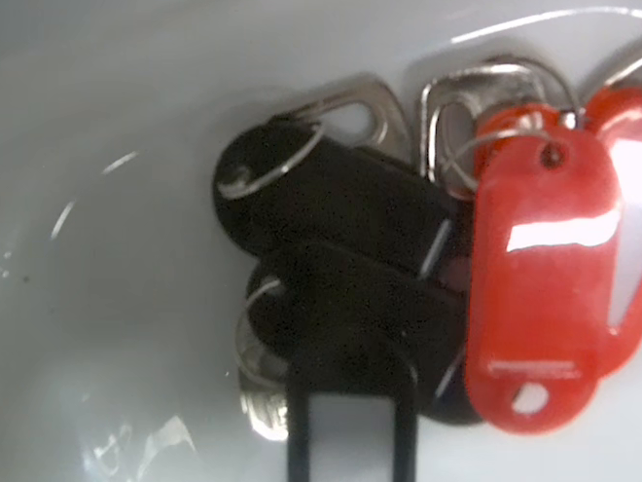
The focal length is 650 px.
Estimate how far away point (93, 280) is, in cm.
11.2
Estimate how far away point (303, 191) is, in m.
0.101
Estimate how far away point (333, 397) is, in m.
0.094
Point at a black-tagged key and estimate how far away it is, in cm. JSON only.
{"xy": [353, 382], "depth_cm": 9.5}
